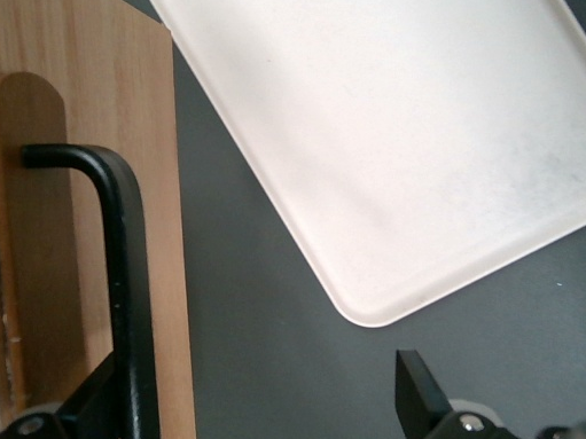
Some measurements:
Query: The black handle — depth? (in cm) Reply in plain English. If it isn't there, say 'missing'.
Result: From where the picture was taken, the black handle is about 12.4 centimeters away.
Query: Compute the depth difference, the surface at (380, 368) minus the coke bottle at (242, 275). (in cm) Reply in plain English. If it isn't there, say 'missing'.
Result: missing
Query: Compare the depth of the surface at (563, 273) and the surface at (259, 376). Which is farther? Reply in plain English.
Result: Comparing how far the surface at (563, 273) and the surface at (259, 376) are from the camera, the farther is the surface at (259, 376).
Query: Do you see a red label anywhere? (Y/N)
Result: N
